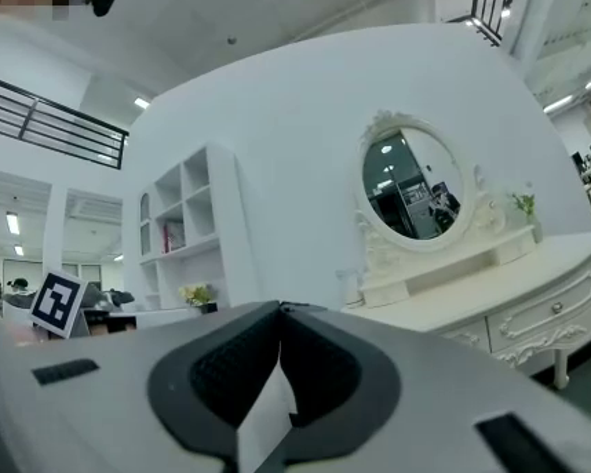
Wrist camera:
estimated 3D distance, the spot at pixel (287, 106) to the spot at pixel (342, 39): 0.68 meters
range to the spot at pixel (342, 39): 1.08 meters
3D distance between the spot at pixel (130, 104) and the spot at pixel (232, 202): 4.85 meters
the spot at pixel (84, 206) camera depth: 2.26 meters
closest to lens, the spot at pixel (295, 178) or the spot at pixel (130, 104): the spot at pixel (295, 178)
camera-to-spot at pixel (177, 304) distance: 1.42 meters
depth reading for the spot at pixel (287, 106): 1.25 meters
